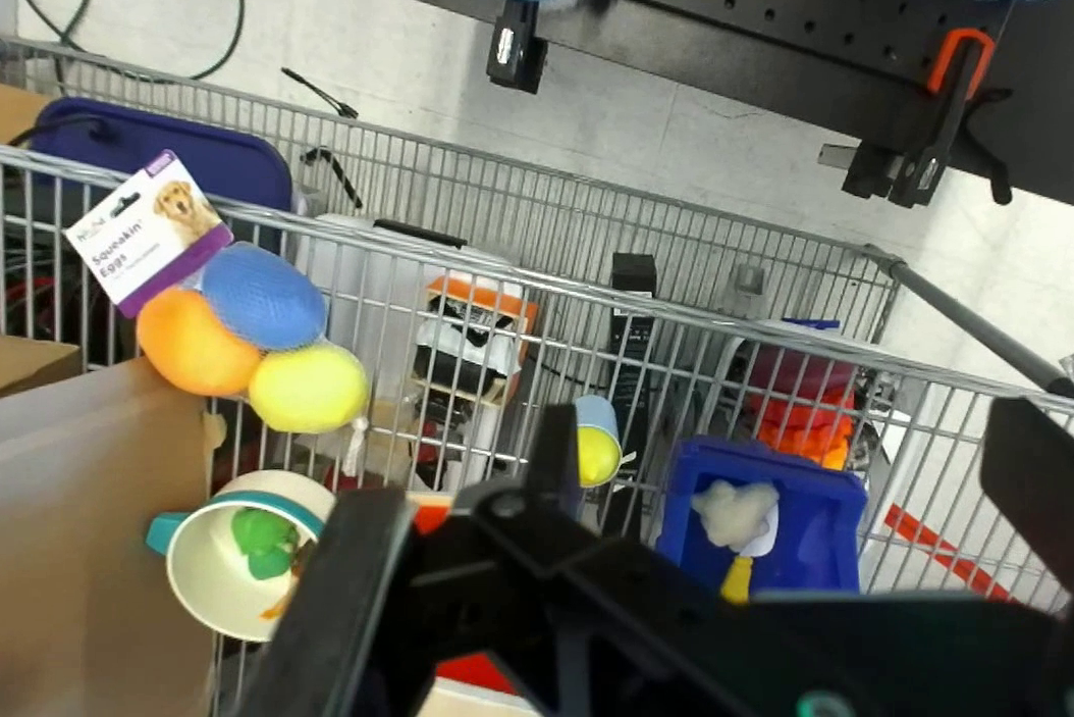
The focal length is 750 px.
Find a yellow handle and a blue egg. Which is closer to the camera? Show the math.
Yellow handle: pixel (739, 578), depth ≈ 61.9 cm
Blue egg: pixel (264, 294), depth ≈ 50.0 cm
Compare the depths: 50.0 < 61.9
Answer: blue egg
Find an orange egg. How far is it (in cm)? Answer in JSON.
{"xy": [197, 345], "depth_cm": 50.9}
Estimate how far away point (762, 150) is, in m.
1.233
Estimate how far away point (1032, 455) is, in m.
0.142
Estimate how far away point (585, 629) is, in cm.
9.2
